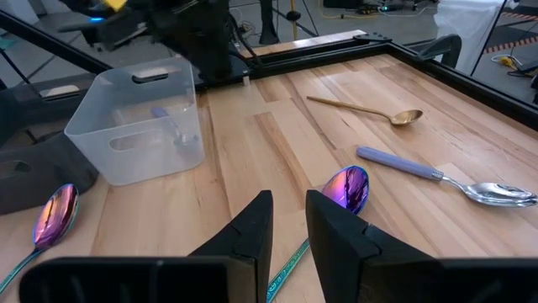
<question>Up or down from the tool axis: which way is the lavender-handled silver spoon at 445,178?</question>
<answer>down</answer>
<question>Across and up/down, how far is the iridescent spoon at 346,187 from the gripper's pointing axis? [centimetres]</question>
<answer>right: 6.4 / down: 6.6</answer>
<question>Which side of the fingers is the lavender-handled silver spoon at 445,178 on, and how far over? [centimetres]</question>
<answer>right: 18.3</answer>
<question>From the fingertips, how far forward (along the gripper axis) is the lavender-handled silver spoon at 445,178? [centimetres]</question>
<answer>17.0</answer>
